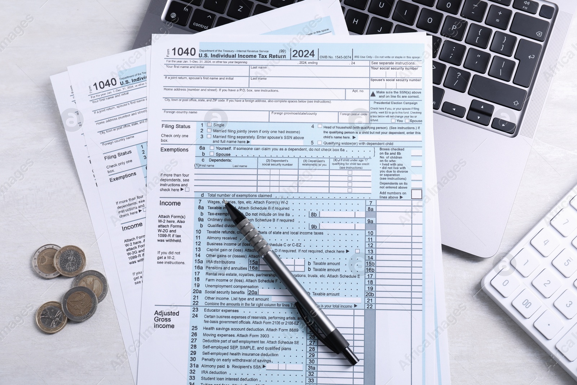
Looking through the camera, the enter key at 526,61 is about 36 cm away.
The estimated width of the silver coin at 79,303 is 3 cm.
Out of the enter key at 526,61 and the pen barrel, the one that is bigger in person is the pen barrel.
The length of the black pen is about 15 cm.
